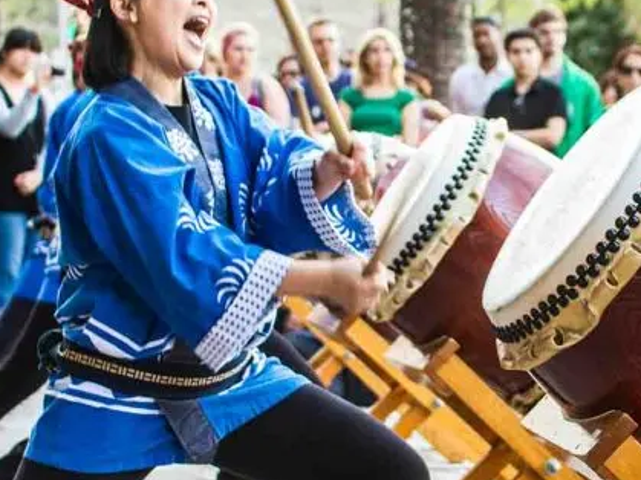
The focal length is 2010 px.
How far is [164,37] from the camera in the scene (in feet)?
13.1

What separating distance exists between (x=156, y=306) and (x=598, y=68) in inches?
1502

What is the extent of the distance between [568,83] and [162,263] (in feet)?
24.7

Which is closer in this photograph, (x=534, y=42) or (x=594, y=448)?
(x=594, y=448)

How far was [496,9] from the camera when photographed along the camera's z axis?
40.7m

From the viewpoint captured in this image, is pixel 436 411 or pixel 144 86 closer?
pixel 144 86

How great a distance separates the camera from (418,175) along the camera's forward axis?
4886 mm

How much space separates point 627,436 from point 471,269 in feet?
4.90

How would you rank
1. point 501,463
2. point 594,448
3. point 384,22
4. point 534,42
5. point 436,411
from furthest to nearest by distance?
1. point 384,22
2. point 534,42
3. point 436,411
4. point 501,463
5. point 594,448

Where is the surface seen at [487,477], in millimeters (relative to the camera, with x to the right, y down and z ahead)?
(428, 613, 5164)

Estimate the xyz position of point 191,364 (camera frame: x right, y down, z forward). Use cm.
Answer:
(-25, 24, 391)

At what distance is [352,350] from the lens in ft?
23.1

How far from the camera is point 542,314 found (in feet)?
11.4

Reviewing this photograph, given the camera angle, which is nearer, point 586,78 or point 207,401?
point 207,401

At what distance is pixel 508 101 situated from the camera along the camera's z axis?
10874 millimetres

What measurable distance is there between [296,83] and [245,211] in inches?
313

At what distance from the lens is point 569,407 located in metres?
3.63

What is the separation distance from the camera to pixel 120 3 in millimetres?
4017

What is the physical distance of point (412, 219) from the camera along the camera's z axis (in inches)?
190

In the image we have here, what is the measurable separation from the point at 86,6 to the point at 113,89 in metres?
0.34

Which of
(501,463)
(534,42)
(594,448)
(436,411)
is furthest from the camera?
(534,42)

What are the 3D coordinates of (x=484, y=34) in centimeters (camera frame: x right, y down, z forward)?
(102, -128, 1252)

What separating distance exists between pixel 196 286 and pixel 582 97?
7542 millimetres
